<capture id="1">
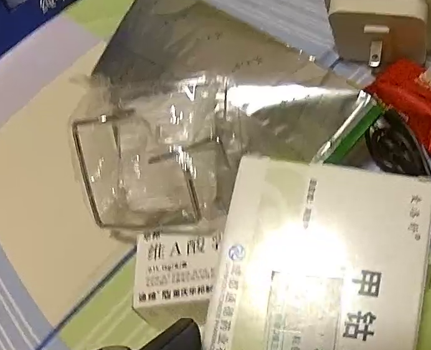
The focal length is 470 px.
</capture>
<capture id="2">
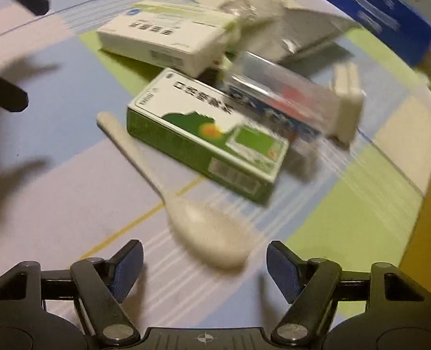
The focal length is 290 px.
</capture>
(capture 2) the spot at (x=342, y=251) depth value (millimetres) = 213
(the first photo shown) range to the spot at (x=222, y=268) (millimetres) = 155
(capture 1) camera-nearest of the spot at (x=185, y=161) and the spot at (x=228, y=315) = spot at (x=228, y=315)
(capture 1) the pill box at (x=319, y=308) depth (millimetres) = 142
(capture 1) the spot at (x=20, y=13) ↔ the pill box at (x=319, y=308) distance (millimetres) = 371
